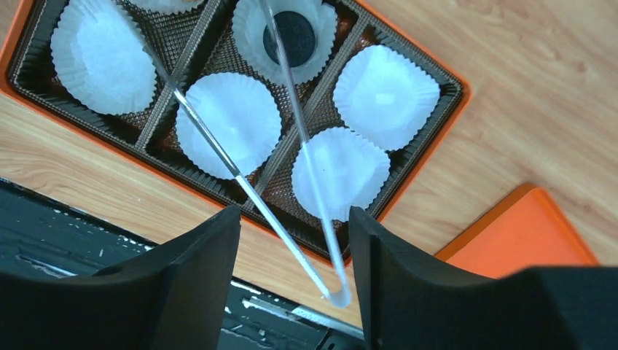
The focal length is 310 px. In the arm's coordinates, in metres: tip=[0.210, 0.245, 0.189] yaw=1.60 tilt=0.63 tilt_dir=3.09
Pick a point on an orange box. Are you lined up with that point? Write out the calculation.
Orange box: at (20, 100)
Where the gripper would land if lowered straight down: (290, 154)
Error right in the picture ≈ -0.205 m
Error up in the picture ≈ 0.051 m
Picture right, in the arm's axes = (cos(yaw), sin(yaw)) = (cos(1.60), sin(1.60)) = (-0.029, 1.000)
Picture up, in the arm's axes = (-sin(yaw), cos(yaw)) = (-1.000, -0.029)
Move = error right × picture right + error up × picture up = -0.205 × (-0.029, 1.000) + 0.051 × (-1.000, -0.029) = (-0.045, -0.206) m
Target = tip + move = (0.210, 0.245) + (-0.045, -0.206) = (0.165, 0.039) m
Length of the move = √((-0.045)² + (-0.206)²) = 0.211 m
Lined up (within 0.02 m)? 0.211 ≥ 0.02, so no
